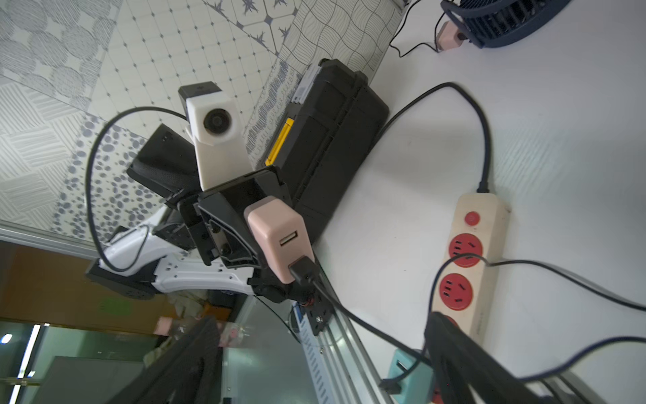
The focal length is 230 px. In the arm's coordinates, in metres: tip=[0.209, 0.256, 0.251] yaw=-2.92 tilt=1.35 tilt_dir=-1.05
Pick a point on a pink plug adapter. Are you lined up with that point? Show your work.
Pink plug adapter: pixel (274, 230)
Spot straight below the gripper: (540, 378)
Error right in the image ≈ -0.023 m
Error up in the image ≈ 0.050 m
Image right, in the arm's axes = (cos(yaw), sin(yaw)) = (cos(-2.92), sin(-2.92)) = (-0.976, -0.220)
Image up, in the arm's axes = (-sin(yaw), cos(yaw)) = (0.220, -0.976)
Move = error right × image right + error up × image up = -0.023 × (-0.976, -0.220) + 0.050 × (0.220, -0.976) = (0.033, -0.044) m
Goal = tip + move = (0.209, 0.256) + (0.033, -0.044) = (0.242, 0.212) m
Distance to move = √(0.033² + (-0.044)²) = 0.055 m
Lined up (within 0.02 m)? 0.055 ≥ 0.02, so no
